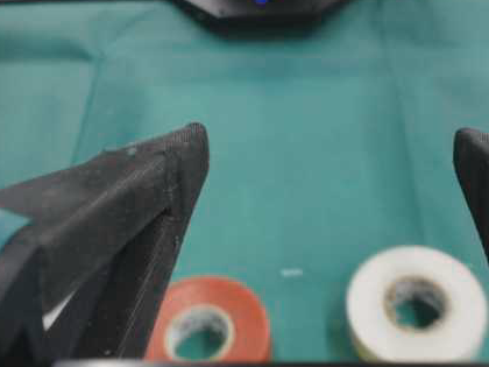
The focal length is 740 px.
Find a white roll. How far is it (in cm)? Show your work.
Position in the image: (403, 274)
Edges: (347, 304), (487, 304)
Size in pixels = 487 - 347 = 140 px
Physical size ≈ 7.8 cm
Distance = focal length · physical size / size in pixels = 740 · 7.8 / 140 = 41.2 cm
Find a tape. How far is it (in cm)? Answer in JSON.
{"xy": [212, 320], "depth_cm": 41.8}
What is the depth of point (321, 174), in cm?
51.7
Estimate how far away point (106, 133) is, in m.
0.554
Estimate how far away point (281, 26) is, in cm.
64.8
